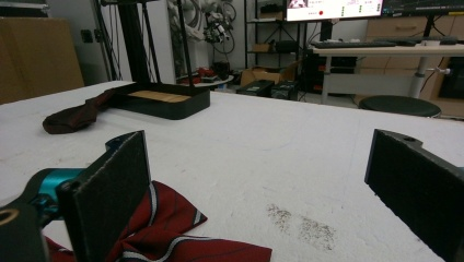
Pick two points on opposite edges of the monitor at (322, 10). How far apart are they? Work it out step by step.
Physical size: about 57.1 cm
Edges: (286, 10), (380, 10)
Apparent size = 380 - 286 = 94 px
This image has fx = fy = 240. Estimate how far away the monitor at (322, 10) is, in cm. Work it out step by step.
Depth = focal length * physical size / apparent size = 240 * 57.1 / 94 = 145.8 cm
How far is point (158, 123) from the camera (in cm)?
36.9
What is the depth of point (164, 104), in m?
0.377
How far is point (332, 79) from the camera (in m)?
1.719
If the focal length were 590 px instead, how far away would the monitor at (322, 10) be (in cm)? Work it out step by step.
Depth = focal length * physical size / apparent size = 590 * 57.1 / 94 = 358.4 cm
